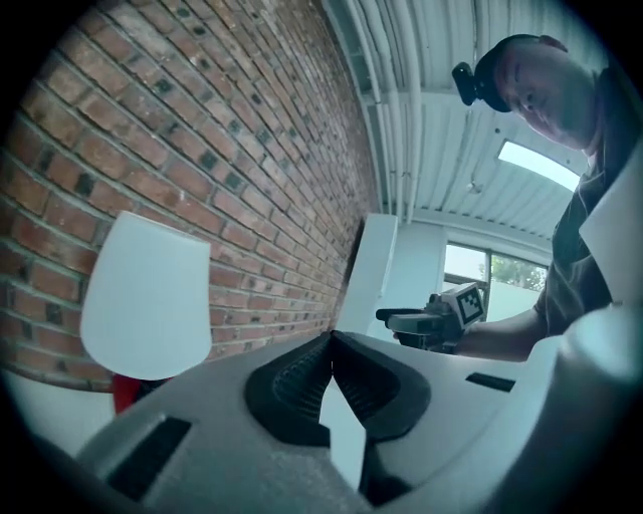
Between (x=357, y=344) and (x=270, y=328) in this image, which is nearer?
(x=357, y=344)

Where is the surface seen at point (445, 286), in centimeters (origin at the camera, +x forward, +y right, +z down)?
(213.3, 201.1, 48.8)

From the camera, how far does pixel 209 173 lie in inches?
10.83

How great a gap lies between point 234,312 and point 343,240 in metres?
0.830

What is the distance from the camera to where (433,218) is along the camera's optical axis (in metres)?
2.228

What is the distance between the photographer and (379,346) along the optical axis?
8.3cm

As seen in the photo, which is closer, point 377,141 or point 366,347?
point 366,347

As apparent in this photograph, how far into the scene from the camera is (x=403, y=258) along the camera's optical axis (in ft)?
7.483

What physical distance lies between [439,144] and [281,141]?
1819mm

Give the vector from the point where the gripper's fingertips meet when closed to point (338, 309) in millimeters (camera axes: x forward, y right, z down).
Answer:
(1181, 105, 406)

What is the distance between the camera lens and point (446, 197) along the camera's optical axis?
6.168ft

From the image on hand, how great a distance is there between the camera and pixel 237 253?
0.395m

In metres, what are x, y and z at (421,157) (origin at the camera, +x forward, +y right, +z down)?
(1.467, 1.168, -1.224)

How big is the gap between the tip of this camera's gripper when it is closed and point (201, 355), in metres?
0.219

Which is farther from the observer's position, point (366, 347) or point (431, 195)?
point (431, 195)

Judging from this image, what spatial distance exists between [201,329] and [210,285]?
0.197m

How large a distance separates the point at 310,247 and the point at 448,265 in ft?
8.718

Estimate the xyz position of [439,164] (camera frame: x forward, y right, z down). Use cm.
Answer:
(143.8, 141.0, -115.6)

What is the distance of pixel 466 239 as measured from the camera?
2.082 meters

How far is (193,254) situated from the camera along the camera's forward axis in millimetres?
169

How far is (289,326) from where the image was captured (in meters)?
0.693

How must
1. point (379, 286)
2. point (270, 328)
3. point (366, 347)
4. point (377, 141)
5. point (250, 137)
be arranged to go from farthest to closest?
point (377, 141) > point (379, 286) > point (270, 328) > point (250, 137) > point (366, 347)

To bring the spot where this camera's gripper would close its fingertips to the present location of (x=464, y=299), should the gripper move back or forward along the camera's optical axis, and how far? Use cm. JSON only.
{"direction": "forward", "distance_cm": 9.3}

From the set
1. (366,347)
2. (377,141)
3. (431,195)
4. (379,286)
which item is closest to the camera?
(366,347)

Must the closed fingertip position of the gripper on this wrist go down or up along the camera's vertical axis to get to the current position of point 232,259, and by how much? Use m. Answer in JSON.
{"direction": "up", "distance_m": 0.048}

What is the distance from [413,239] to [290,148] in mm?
2439

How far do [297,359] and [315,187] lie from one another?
0.697 metres
